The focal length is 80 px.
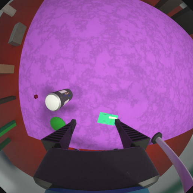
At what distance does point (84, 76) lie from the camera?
317 millimetres

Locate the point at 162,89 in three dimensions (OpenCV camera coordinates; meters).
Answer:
(0.360, -0.040, 0.334)

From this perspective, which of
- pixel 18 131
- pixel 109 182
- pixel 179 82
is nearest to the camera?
pixel 109 182

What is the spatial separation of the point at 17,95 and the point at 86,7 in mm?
1545

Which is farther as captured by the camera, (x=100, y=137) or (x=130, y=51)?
(x=100, y=137)

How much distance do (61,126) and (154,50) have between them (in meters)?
0.611

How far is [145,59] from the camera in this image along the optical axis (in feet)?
1.004

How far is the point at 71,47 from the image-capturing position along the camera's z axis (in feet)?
0.957

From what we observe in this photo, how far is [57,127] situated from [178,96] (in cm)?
76.0

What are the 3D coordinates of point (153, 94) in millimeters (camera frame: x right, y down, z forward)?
(282, -14, 337)

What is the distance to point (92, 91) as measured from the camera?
330 millimetres

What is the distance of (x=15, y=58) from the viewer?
0.804 m

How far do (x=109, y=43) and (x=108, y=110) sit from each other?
29.3 cm

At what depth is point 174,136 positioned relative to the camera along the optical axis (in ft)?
1.359

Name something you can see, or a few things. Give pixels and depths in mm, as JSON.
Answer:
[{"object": "card", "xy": [107, 118], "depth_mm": 352}, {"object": "coaster", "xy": [57, 123], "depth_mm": 349}, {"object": "can", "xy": [58, 99], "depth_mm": 197}, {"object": "nut", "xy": [35, 96], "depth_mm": 322}]

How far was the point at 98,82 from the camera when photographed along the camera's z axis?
0.323 metres

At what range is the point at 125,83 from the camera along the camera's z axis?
32.6 centimetres

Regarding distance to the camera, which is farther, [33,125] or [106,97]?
[33,125]
